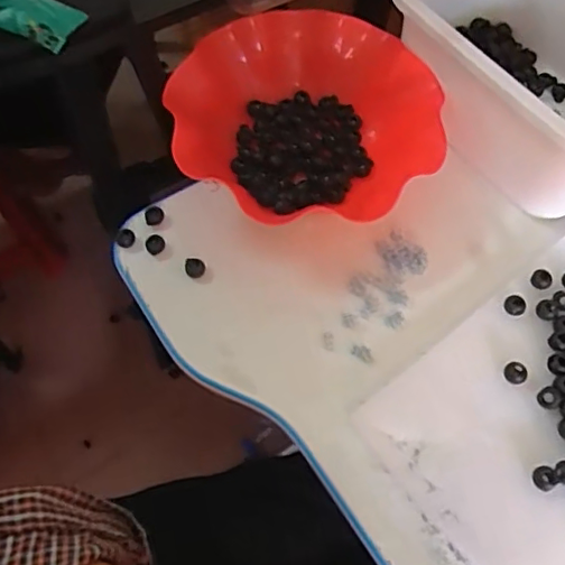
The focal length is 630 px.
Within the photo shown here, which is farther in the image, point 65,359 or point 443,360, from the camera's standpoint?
point 65,359

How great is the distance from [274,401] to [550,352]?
0.21 m

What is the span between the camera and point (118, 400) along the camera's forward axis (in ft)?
3.84

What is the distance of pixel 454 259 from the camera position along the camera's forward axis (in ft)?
1.73

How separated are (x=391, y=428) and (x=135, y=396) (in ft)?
2.65

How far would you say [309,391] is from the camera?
0.47 meters

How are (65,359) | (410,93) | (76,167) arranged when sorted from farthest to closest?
(76,167) > (65,359) > (410,93)

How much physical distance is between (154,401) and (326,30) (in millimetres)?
796

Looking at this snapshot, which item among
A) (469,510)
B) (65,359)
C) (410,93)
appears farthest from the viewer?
(65,359)

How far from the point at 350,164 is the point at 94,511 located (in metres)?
0.34

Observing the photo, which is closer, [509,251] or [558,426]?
[558,426]

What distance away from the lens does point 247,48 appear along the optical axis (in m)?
0.61

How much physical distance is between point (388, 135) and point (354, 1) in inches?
5.65

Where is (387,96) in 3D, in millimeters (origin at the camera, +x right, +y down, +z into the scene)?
(96, -171, 566)

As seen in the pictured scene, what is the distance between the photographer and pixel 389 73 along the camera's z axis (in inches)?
22.08

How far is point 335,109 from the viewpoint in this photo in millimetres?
589

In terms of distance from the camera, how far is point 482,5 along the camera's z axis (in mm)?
610

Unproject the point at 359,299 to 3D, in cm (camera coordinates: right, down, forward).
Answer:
(6.1, 1.2, 50.2)

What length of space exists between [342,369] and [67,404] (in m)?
0.82

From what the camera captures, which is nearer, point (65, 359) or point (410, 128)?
point (410, 128)

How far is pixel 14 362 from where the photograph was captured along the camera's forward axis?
3.784 ft

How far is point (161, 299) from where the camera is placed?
19.81 inches

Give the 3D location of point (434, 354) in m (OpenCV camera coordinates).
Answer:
(0.112, 0.052, 0.474)
